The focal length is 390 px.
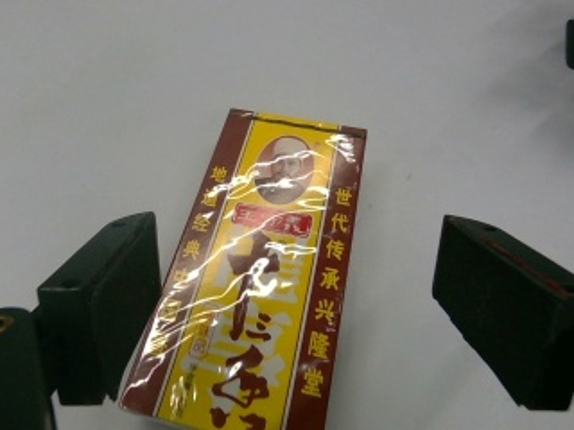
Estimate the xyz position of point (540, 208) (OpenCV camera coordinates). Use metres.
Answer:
(0.107, -0.003, 0.171)

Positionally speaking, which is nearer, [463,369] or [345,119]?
[463,369]

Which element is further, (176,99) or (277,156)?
(176,99)

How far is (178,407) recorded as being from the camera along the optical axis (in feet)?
0.356

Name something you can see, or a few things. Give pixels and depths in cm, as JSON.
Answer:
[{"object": "box", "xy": [266, 269], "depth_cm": 12.9}]

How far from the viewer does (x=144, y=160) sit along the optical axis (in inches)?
7.07

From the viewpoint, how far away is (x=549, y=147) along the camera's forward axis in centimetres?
18.8

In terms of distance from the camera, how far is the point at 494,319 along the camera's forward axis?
8.0 cm

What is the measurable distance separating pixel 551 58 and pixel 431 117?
8.4 cm

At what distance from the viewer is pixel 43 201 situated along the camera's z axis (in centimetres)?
16.7

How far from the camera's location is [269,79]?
207 mm

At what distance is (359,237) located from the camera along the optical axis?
163 mm

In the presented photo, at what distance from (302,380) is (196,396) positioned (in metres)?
0.031

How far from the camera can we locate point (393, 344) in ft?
0.466

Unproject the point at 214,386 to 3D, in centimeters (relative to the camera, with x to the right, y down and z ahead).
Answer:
(-2.1, 5.0, 11.1)

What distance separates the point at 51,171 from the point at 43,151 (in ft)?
0.045

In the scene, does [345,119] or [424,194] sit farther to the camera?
[345,119]
